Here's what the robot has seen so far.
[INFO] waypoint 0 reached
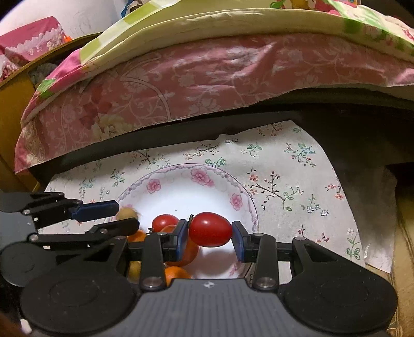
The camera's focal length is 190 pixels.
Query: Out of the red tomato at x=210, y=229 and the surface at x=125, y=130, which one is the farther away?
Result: The surface at x=125, y=130.
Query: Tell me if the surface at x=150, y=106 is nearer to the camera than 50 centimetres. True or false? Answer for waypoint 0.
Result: True.
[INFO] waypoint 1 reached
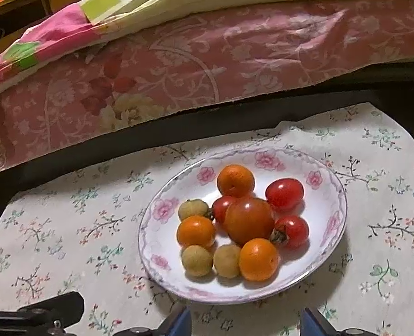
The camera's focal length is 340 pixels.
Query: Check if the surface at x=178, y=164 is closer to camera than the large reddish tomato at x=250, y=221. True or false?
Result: False.
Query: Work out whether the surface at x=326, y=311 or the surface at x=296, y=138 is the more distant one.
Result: The surface at x=296, y=138.
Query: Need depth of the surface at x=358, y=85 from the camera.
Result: 39.6 centimetres.
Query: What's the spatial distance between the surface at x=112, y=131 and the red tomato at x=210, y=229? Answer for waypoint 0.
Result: 26.0 centimetres.
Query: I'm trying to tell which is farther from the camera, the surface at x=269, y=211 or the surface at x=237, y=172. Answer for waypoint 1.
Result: The surface at x=237, y=172.
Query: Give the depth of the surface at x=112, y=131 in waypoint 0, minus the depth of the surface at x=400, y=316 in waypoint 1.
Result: 10.0 centimetres.
